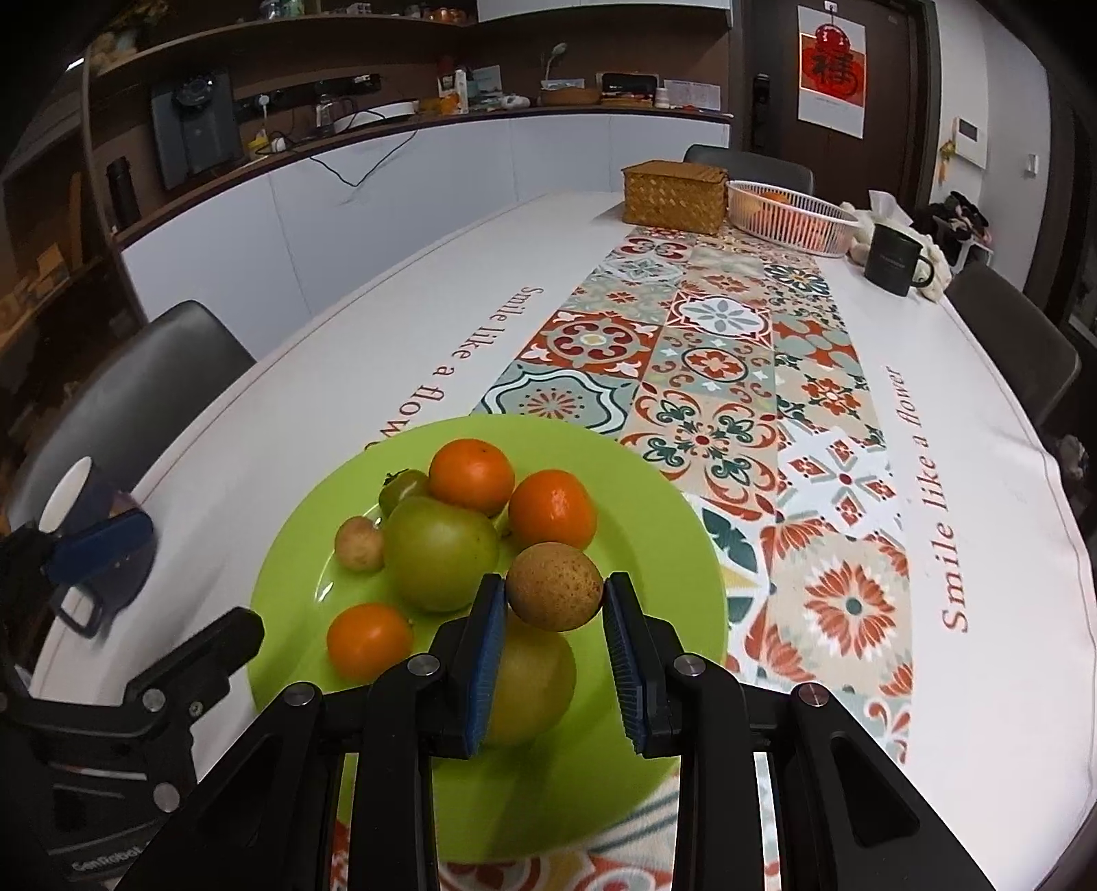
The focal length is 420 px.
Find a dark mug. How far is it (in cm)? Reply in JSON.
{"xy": [882, 273], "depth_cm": 44.2}
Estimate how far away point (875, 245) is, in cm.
43.3
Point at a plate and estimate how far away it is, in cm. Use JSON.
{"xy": [520, 802], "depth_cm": 11.3}
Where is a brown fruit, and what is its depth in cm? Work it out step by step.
Location: (554, 586)
Edges: (506, 586), (601, 586)
Span in the image = 601 - 506 = 95 px
Real span ≈ 2.7 cm
Depth = focal length · real span / span in the image = 420 · 2.7 / 95 = 11.9 cm
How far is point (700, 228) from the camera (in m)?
0.552
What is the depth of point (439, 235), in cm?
121.5
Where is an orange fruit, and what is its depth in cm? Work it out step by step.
Location: (550, 502)
Edges: (509, 507), (595, 510)
Span in the image = √((595 - 509)² + (510 - 507)²) = 86 px
Real span ≈ 3.6 cm
Depth = focal length · real span / span in the image = 420 · 3.6 / 86 = 17.6 cm
